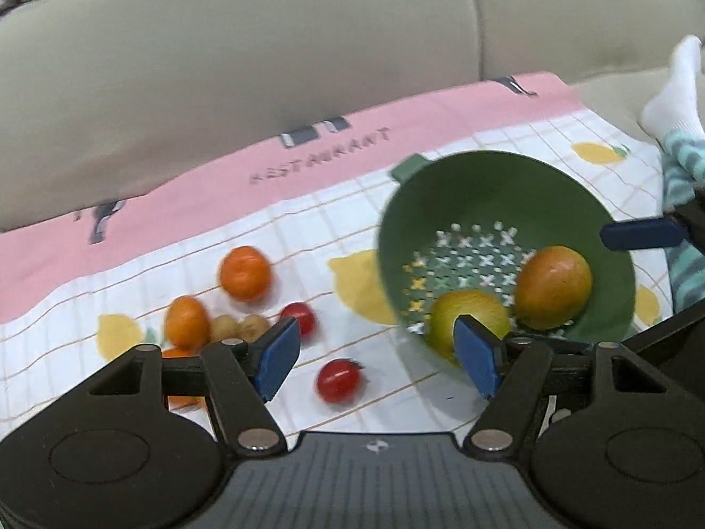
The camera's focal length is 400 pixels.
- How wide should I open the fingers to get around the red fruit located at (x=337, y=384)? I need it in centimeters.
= 3.2
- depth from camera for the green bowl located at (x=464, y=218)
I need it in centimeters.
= 35.9
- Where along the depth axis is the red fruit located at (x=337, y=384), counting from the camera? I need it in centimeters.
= 26.3
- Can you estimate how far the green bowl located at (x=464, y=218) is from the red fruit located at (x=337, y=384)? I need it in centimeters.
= 18.7
